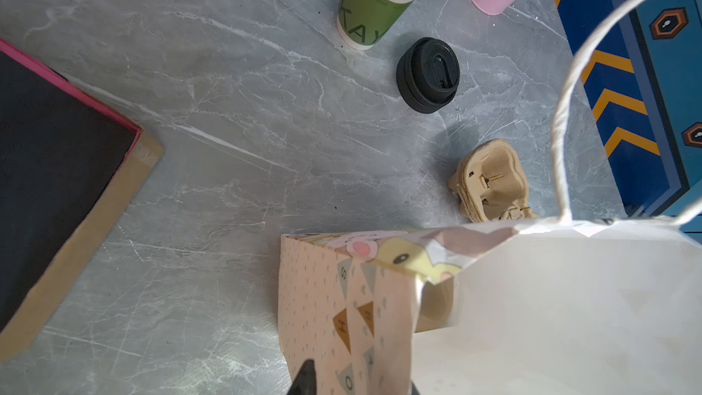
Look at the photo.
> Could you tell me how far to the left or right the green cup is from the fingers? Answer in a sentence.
The side offset from the fingertips to the green cup works out to 19 mm to the right.
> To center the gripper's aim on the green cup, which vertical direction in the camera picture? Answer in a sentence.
Judging by the wrist camera, the tool tip reaches alignment with the green cup by moving up.
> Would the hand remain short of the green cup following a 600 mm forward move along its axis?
Nope.
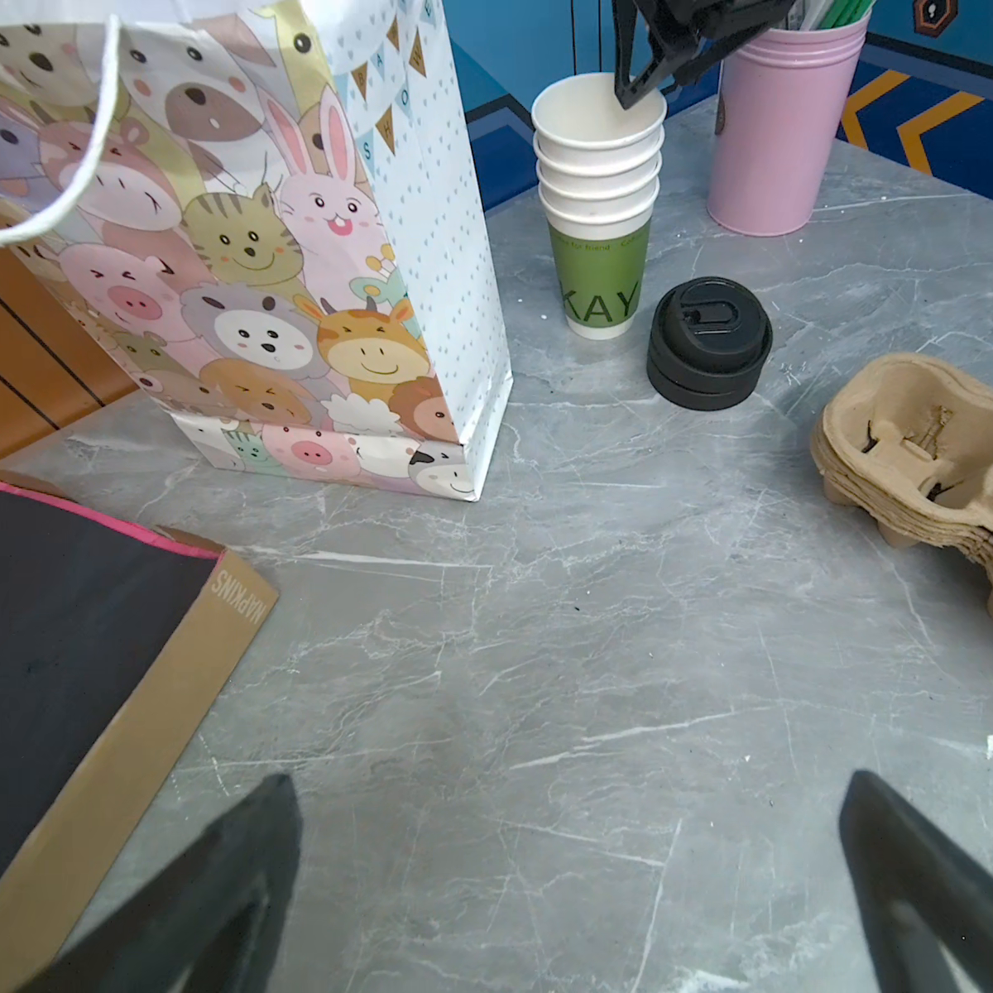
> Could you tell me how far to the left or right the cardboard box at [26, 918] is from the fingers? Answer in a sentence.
The side offset from the fingertips to the cardboard box at [26, 918] works out to 240 mm to the left.
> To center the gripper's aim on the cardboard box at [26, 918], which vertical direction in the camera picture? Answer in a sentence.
Judging by the wrist camera, the tool tip reaches alignment with the cardboard box at [26, 918] by moving down.
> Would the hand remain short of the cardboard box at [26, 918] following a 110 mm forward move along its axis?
Nope.
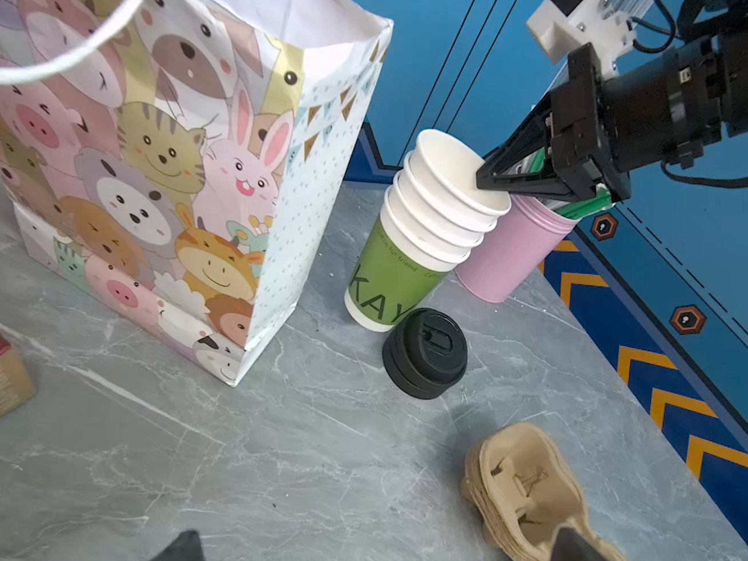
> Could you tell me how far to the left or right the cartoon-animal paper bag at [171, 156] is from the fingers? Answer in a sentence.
The side offset from the fingertips to the cartoon-animal paper bag works out to 114 mm to the left.
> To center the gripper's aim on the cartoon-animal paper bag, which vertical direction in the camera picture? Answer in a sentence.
Judging by the wrist camera, the tool tip reaches alignment with the cartoon-animal paper bag by moving up.
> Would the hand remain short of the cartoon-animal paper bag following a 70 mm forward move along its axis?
Yep.
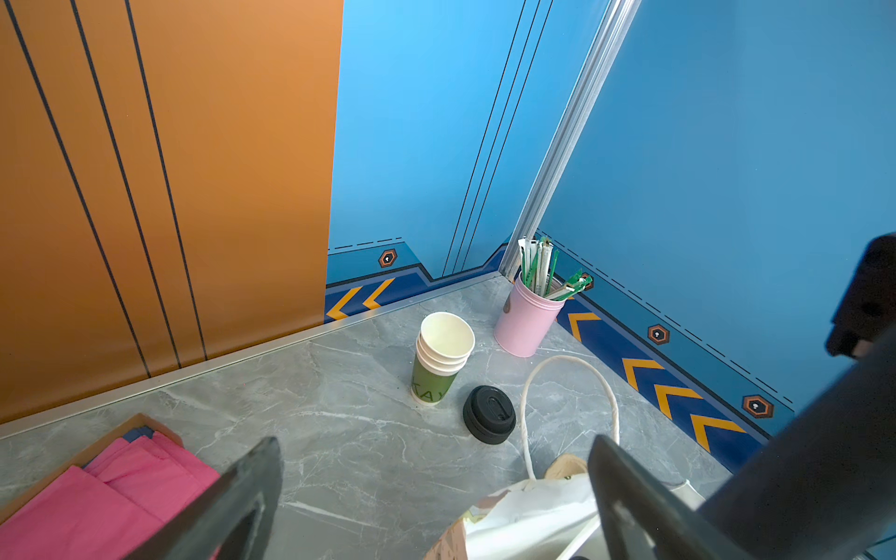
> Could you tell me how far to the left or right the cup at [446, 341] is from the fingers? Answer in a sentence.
The side offset from the fingertips to the cup at [446, 341] works out to 13 mm to the right.
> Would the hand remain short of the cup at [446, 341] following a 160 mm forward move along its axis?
Yep.
